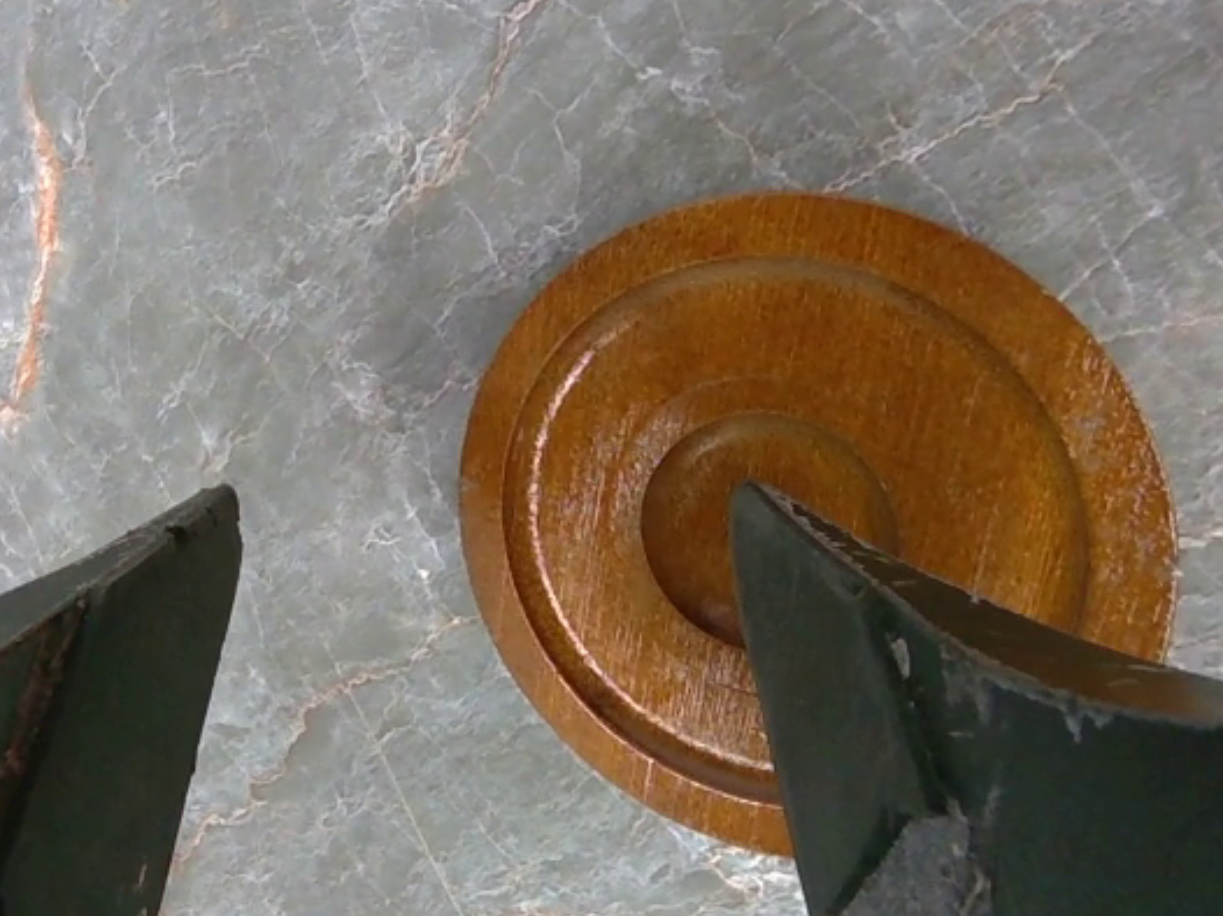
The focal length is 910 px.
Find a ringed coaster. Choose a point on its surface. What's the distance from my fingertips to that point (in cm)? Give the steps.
Where the fingertips would meet: at (482, 513), depth ≈ 14.9 cm
Ringed coaster: at (831, 349), depth ≈ 13.8 cm
Ahead = object depth - fingertip depth = 13.8 - 14.9 = -1.1 cm
Right of the fingertips ≈ 5.3 cm
Down from the fingertips ≈ -2.6 cm
Total distance = √(ahead² + right² + down²) = √((-1.1)² + 5.3² + (-2.6)²) = 6.0 cm
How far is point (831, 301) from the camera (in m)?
0.14
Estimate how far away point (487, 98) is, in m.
0.17
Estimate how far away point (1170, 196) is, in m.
0.12
